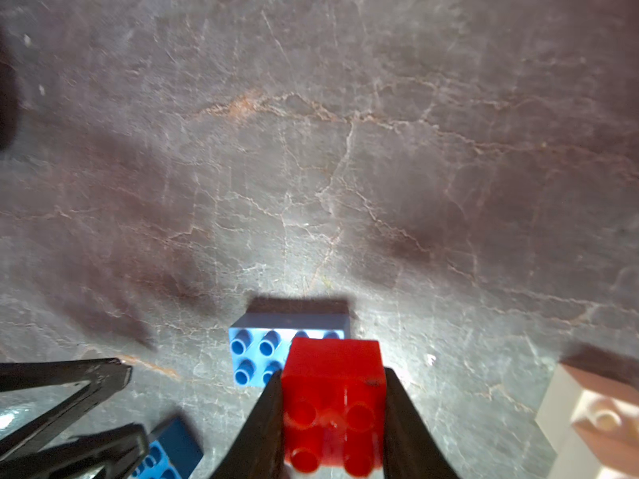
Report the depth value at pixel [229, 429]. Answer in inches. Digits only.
7.2
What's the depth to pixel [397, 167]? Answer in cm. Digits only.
13.3
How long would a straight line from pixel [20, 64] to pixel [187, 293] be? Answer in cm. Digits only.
17.7
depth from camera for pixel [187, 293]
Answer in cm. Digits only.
17.4
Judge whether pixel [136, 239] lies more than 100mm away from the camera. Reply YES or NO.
YES
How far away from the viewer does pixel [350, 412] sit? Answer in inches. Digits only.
3.1
